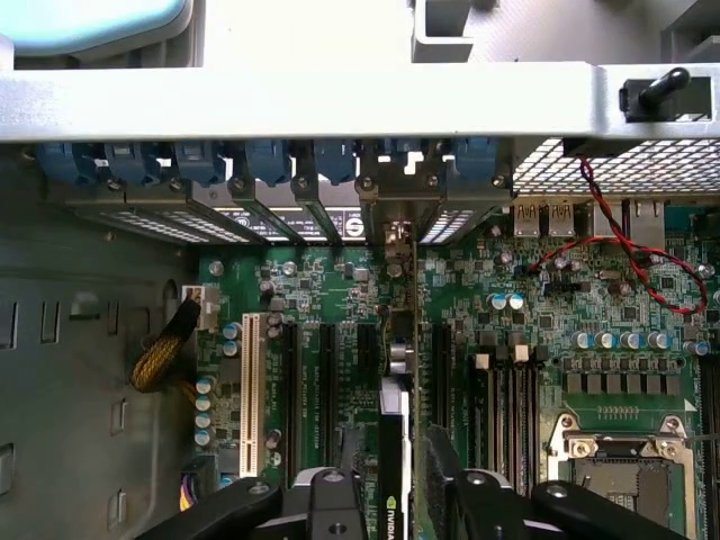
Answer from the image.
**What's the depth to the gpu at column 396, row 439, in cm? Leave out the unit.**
17.0

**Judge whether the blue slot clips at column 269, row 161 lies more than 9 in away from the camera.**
No.

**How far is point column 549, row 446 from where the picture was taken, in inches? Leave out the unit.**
9.3

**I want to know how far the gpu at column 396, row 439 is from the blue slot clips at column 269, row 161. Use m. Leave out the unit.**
0.112

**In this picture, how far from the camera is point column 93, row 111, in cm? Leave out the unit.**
10.0

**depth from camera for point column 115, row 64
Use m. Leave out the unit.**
0.274

